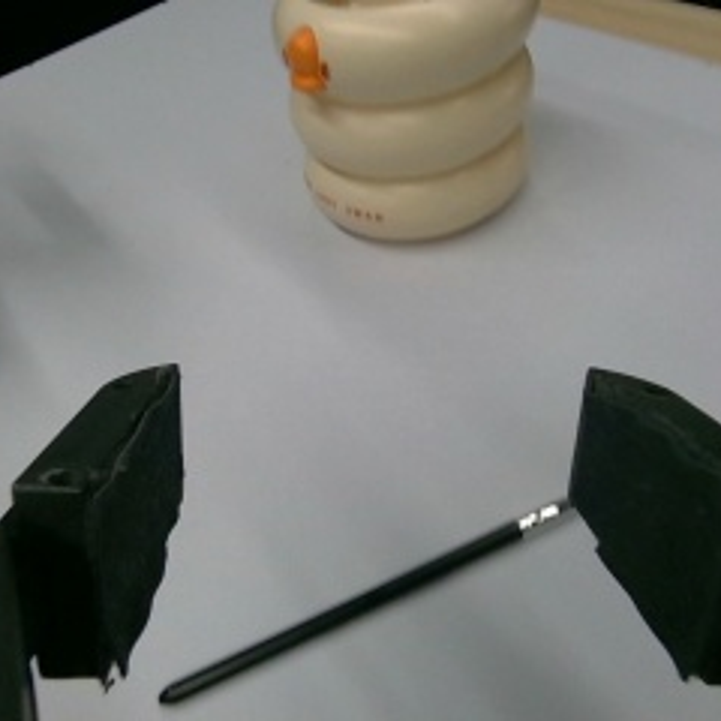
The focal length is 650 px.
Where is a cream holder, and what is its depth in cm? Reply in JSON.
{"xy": [410, 67], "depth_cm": 22.4}
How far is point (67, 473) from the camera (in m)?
0.071
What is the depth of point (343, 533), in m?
0.207
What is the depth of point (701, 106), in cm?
31.5
